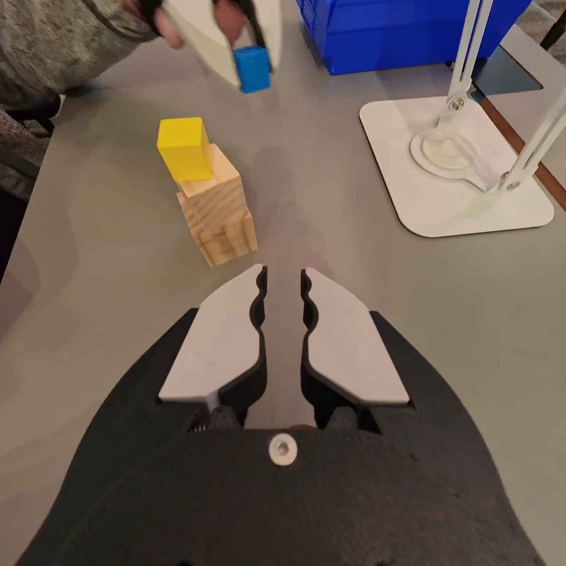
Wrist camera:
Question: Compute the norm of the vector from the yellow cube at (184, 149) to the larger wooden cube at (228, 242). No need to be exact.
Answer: 0.08 m

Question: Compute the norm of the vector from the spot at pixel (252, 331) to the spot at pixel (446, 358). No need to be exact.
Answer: 0.19 m

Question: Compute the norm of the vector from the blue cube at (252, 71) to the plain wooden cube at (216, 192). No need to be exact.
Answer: 0.08 m

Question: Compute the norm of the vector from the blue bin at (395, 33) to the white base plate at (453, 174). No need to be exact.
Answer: 0.23 m

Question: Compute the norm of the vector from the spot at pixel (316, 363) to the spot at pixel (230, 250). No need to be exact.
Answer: 0.17 m

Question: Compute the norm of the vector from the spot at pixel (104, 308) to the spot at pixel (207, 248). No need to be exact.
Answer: 0.11 m

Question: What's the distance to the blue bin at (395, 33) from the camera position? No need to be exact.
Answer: 0.33 m

